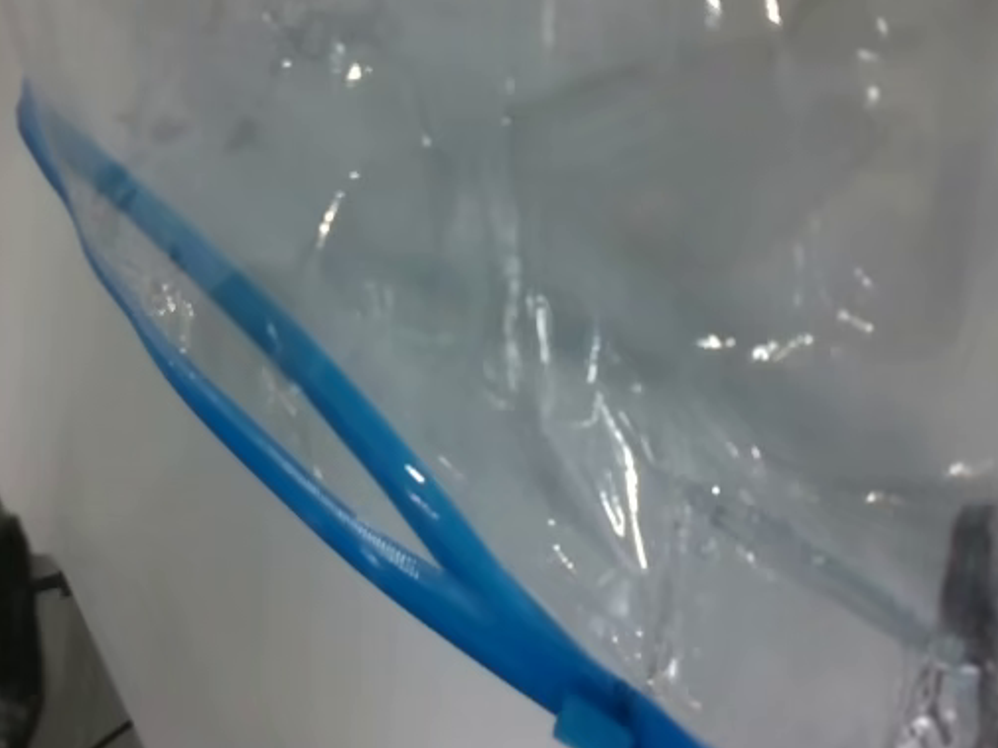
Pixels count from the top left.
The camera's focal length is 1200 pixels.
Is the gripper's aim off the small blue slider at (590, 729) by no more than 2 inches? yep
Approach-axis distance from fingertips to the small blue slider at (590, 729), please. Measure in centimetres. Estimated 1.4 centimetres.
